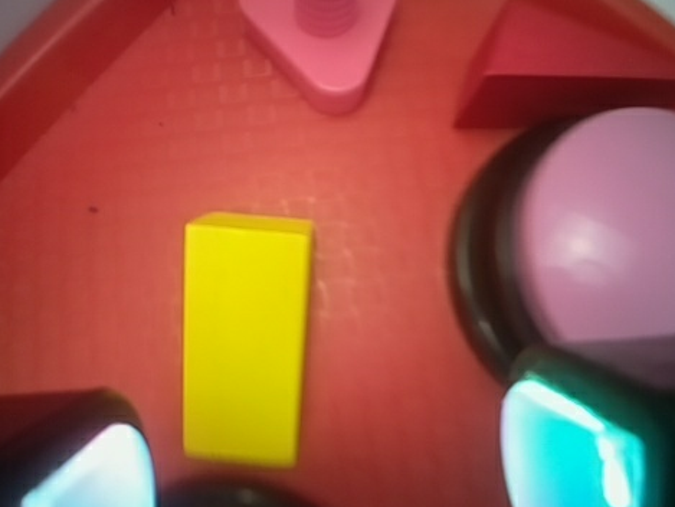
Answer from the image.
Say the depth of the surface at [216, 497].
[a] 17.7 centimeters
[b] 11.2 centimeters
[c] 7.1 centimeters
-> [b] 11.2 centimeters
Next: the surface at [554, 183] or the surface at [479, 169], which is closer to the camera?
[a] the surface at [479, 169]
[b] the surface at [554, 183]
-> [b] the surface at [554, 183]
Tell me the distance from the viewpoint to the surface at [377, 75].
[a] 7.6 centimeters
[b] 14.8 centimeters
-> [b] 14.8 centimeters
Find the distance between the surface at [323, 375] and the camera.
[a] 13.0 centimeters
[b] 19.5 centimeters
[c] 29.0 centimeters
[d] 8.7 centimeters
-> [a] 13.0 centimeters
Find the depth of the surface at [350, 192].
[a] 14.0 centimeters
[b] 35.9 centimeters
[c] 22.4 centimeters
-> [a] 14.0 centimeters
